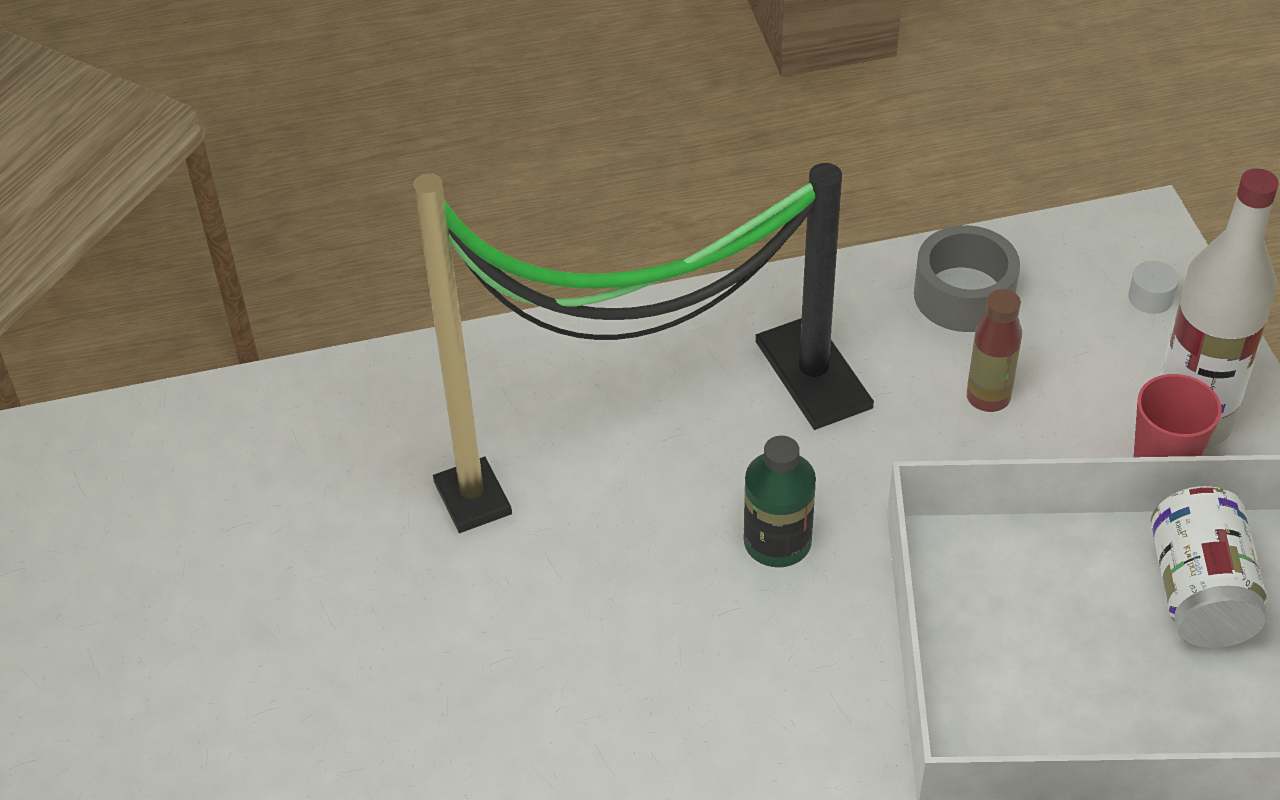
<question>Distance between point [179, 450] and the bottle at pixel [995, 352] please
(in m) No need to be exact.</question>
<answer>0.8 m.</answer>
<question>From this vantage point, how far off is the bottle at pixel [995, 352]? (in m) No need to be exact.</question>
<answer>1.8 m.</answer>
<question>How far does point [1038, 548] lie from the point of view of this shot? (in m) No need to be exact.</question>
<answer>1.8 m.</answer>
